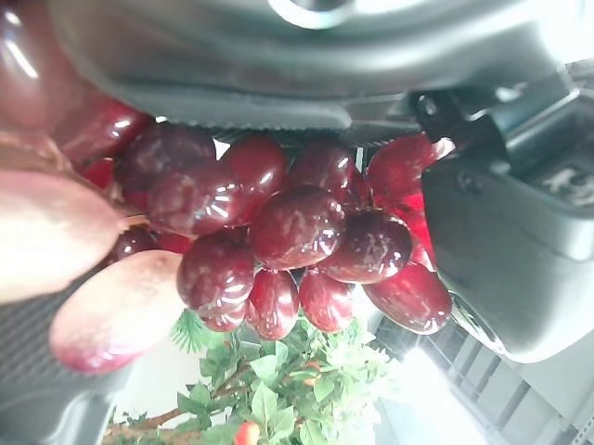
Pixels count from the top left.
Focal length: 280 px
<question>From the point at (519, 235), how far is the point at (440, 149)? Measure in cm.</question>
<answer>3.6 centimetres</answer>
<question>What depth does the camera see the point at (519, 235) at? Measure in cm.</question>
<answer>5.2 centimetres</answer>
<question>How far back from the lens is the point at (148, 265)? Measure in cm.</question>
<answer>7.0 centimetres</answer>
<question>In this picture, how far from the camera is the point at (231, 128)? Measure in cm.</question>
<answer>7.4 centimetres</answer>
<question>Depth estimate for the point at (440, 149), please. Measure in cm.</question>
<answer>8.0 centimetres</answer>
